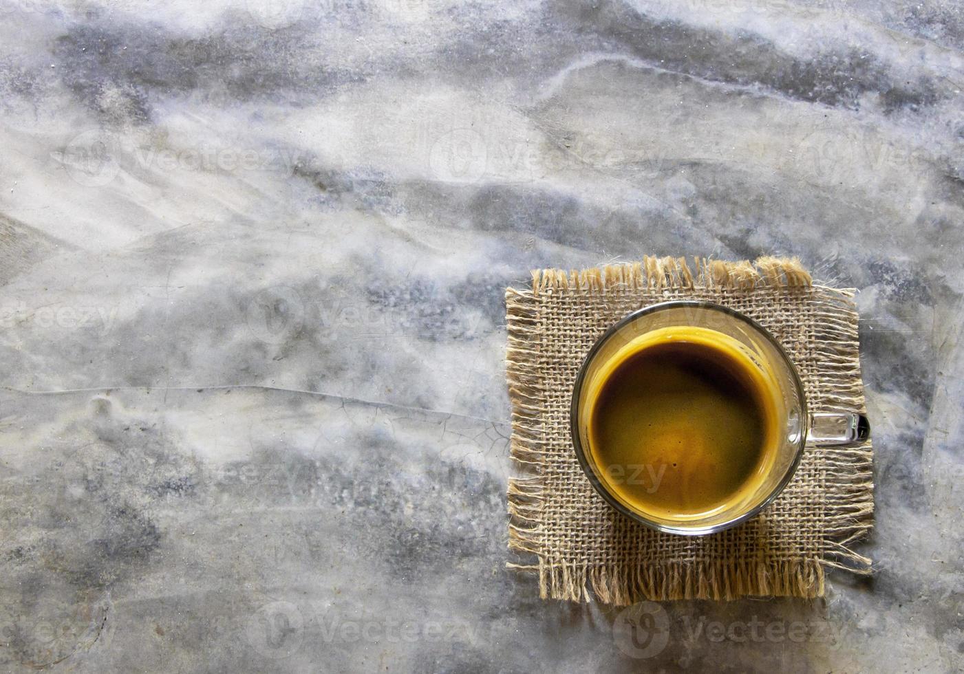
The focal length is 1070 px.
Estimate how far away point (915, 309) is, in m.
0.40
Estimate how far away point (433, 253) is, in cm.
39.8
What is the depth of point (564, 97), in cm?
39.9
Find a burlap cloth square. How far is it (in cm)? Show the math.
Position in the image: (625, 543)
Opposite edges: (512, 401), (870, 485)
Span in the image = √((870 - 512)² + (485 - 401)²) = 368 px
Physical span ≈ 13.3 cm
Depth = focal length × physical span / span in the image = 1070 × 13.3 / 368 = 38.7 cm
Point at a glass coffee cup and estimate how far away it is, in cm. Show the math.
Position in the image: (695, 419)
Opposite edges: (574, 404), (865, 436)
Span in the image = √((865 - 574)² + (436 - 404)²) = 293 px
Physical span ≈ 9.9 cm
Depth = focal length × physical span / span in the image = 1070 × 9.9 / 293 = 36.2 cm
